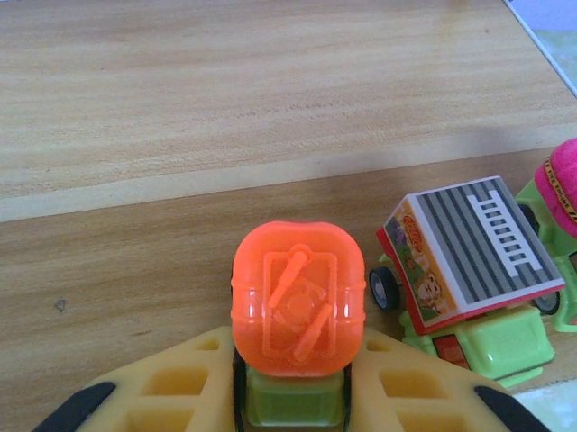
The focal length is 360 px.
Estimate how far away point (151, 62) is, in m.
0.149
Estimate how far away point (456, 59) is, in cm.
15.9
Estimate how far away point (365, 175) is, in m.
0.128
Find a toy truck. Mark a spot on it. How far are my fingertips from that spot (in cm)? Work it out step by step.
Where the fingertips would meet: pixel (292, 326), depth: about 9.5 cm
Toy truck: pixel (470, 258), depth: about 7.6 cm
Forward = object depth - fingertip depth = 7.6 - 9.5 = -1.9 cm
Right of the fingertips: about 3.8 cm
Down from the fingertips: about -2.1 cm
Distance = sqrt(forward^2 + right^2 + down^2) = sqrt((-1.9)^2 + 3.8^2 + (-2.1)^2) = 4.7 cm
